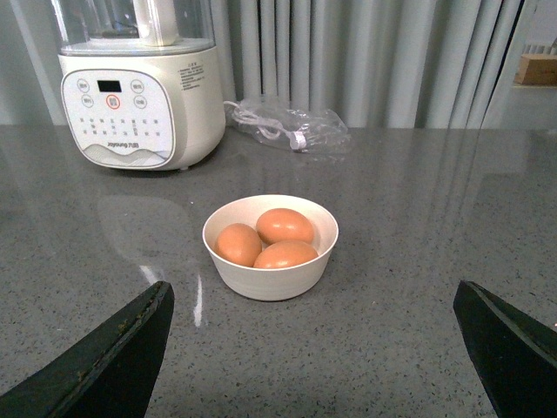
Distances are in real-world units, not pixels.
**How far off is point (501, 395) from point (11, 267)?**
~405 mm.

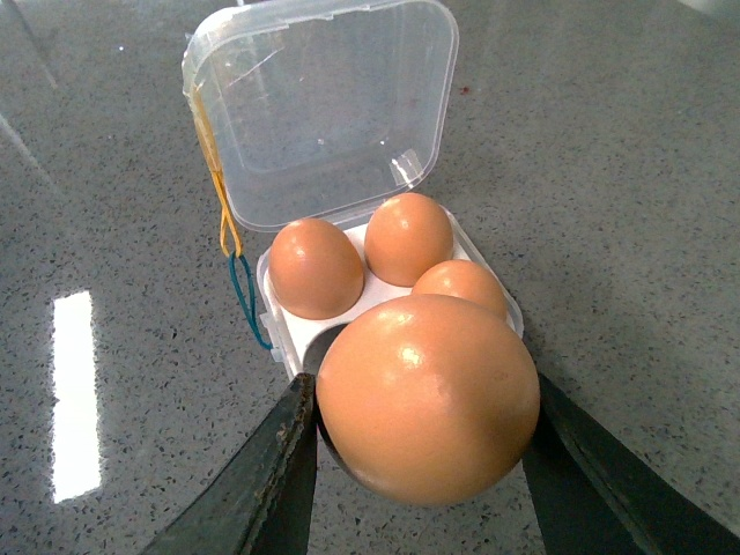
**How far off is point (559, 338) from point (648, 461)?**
~66 mm.

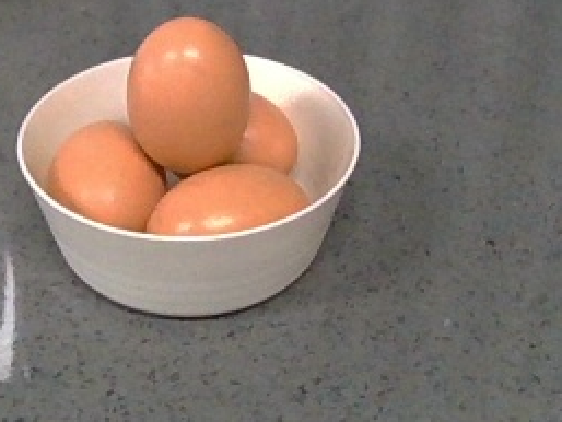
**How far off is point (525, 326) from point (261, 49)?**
~221 mm.

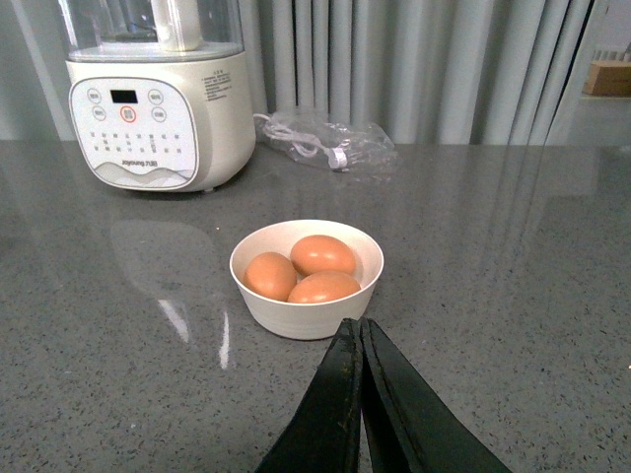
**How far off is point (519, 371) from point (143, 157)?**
~442 mm.

